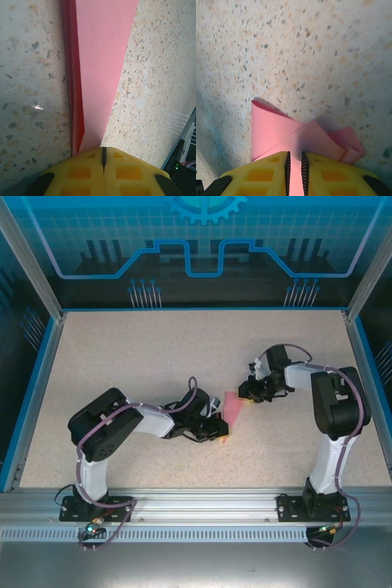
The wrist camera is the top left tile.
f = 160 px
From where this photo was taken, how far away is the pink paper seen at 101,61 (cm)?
7.2
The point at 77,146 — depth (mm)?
77
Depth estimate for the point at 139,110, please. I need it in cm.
13.1
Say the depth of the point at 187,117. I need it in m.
0.386
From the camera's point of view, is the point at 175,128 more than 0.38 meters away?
no
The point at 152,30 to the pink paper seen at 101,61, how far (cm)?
6.2
